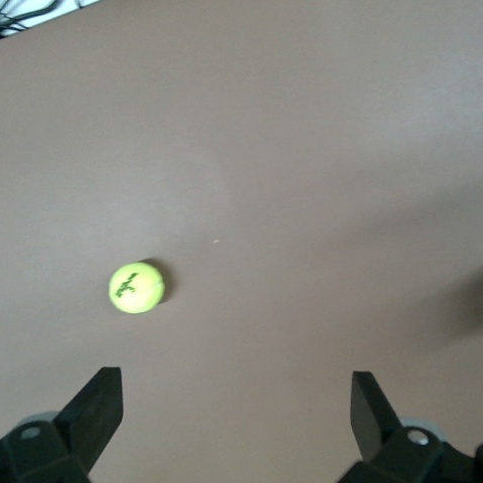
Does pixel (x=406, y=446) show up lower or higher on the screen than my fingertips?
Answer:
lower
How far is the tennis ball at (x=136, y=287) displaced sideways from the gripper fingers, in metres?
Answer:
0.153 to the left
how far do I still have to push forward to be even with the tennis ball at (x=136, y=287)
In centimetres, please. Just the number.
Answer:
34.0
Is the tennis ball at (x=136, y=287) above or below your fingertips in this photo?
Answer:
above
